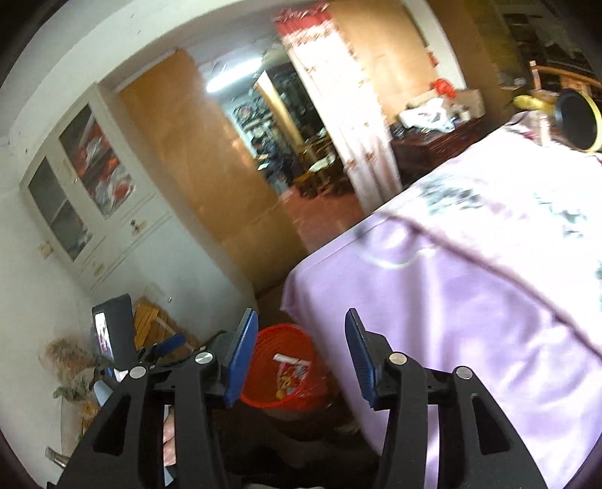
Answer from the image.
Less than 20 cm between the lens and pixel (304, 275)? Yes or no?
No.
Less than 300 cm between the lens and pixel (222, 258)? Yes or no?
Yes.
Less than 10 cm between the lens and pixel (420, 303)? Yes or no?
No.
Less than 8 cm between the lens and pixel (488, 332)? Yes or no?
No.
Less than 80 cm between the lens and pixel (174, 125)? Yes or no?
No.
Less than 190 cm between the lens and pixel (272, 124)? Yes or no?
No.
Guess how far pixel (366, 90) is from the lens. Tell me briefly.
Looks like 141.4 cm.
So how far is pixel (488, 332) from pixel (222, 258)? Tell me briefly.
approx 148.7 cm
